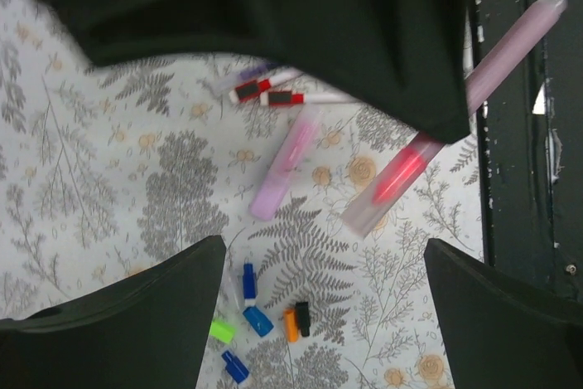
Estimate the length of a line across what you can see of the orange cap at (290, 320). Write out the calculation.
Physical size ≈ 3.4 cm
Edges: (288, 308), (294, 342)
Size in the image = √((294 − 288)² + (342 − 308)²) = 35 px
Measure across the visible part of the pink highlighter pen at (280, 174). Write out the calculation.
Physical size ≈ 11.7 cm
Edges: (258, 218), (316, 106)
Size in the image = √((316 − 258)² + (218 − 106)²) = 126 px
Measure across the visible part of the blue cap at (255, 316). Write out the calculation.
Physical size ≈ 3.2 cm
Edges: (247, 307), (268, 332)
Size in the image = √((268 − 247)² + (332 − 307)²) = 33 px
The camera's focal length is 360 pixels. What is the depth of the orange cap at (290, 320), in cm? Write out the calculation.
Distance = focal length × physical size ÷ size in the image = 360 × 3.4 ÷ 35 = 35.0 cm
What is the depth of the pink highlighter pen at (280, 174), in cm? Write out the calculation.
Distance = focal length × physical size ÷ size in the image = 360 × 11.7 ÷ 126 = 33.4 cm
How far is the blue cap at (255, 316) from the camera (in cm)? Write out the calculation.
Distance = focal length × physical size ÷ size in the image = 360 × 3.2 ÷ 33 = 34.9 cm
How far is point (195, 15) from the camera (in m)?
0.078
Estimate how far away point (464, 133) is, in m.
0.136
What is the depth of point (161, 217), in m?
0.351
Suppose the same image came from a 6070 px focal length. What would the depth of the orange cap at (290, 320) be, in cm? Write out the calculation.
Distance = focal length × physical size ÷ size in the image = 6070 × 3.4 ÷ 35 = 589.7 cm
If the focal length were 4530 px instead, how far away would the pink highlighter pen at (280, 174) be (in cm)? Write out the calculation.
Distance = focal length × physical size ÷ size in the image = 4530 × 11.7 ÷ 126 = 420.6 cm
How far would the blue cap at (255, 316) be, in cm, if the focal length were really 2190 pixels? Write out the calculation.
Distance = focal length × physical size ÷ size in the image = 2190 × 3.2 ÷ 33 = 212.4 cm
